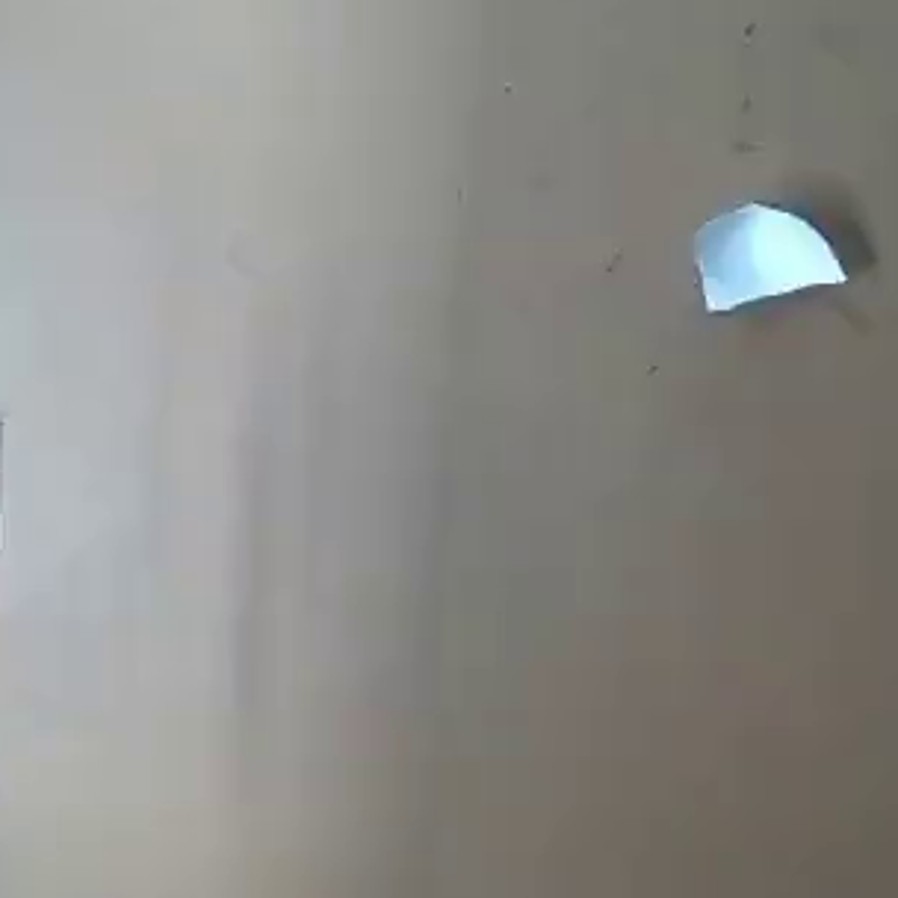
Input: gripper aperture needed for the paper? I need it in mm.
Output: 62 mm wide.
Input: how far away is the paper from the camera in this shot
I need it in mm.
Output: Its depth is about 567 mm.
